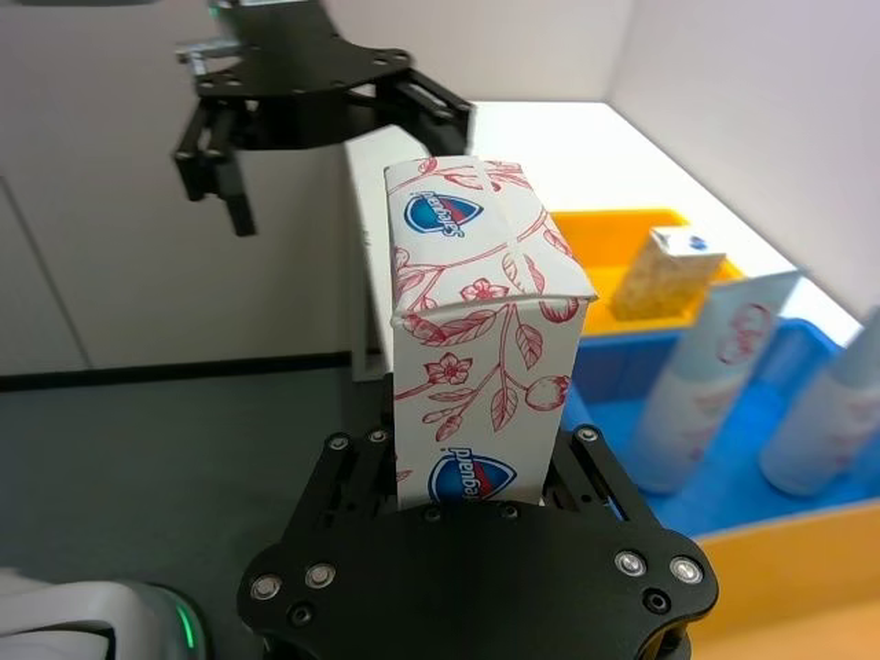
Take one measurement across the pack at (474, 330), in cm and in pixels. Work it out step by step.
True size ≈ 3.5 cm
Edges: (393, 333), (583, 326)
Size in the image = √((583 − 393)² + (333 − 326)²) = 190 px
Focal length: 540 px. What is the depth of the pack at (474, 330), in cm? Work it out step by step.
Distance from the camera = focal length × true size / size in the image = 540 × 3.5 / 190 = 9.9 cm
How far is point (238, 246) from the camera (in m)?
1.066
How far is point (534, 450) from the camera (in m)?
0.121
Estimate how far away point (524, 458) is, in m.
0.123
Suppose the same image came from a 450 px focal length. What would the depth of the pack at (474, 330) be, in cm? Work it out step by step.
Distance from the camera = focal length × true size / size in the image = 450 × 3.5 / 190 = 8.3 cm
